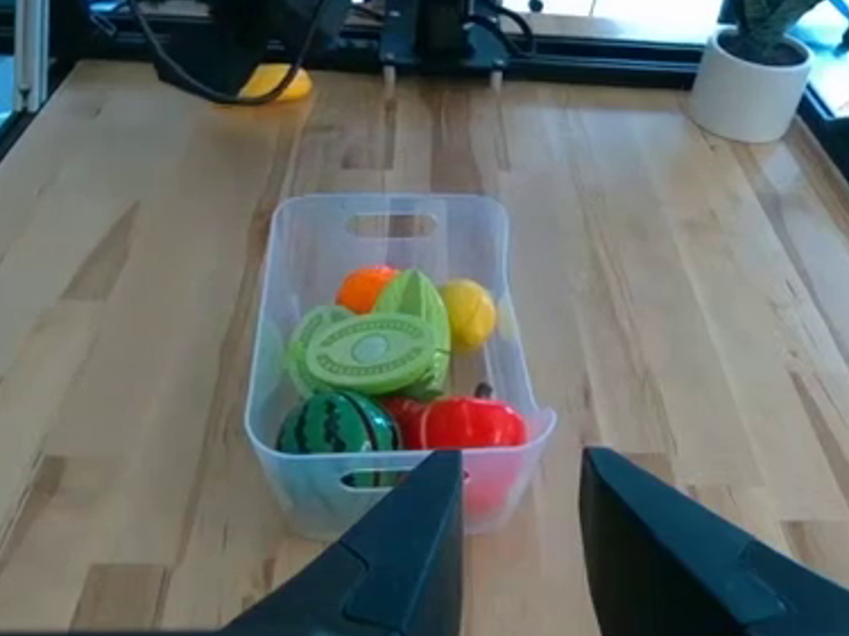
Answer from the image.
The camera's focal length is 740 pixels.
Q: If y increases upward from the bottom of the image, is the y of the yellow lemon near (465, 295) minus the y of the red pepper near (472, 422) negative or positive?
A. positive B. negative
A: A. positive
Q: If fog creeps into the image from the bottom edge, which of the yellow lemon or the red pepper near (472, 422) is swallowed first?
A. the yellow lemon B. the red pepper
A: B. the red pepper
